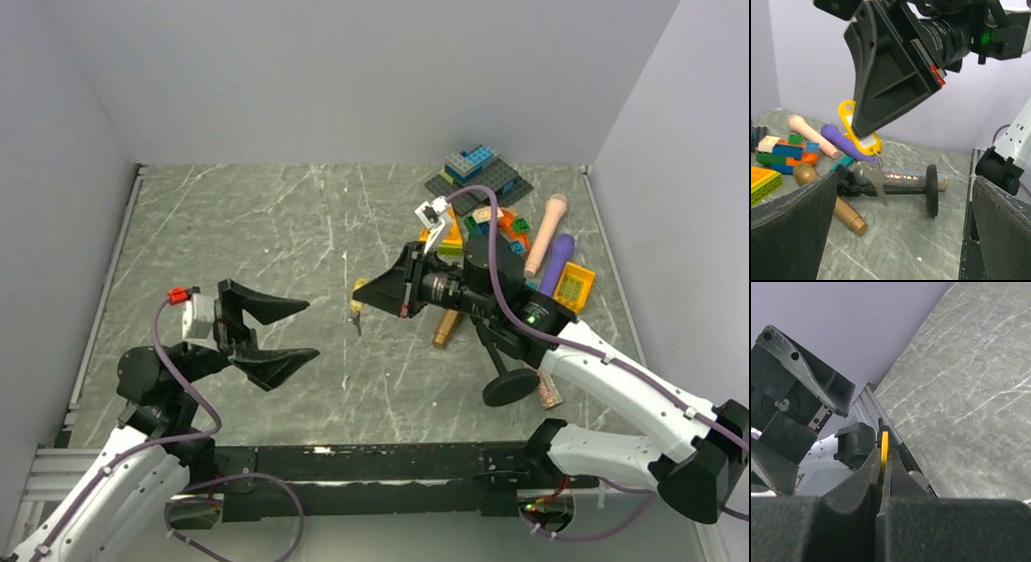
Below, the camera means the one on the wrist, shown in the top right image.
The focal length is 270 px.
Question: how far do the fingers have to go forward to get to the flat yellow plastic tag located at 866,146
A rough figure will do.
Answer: Roughly 2 inches ahead of the tips.

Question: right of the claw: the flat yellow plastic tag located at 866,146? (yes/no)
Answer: no

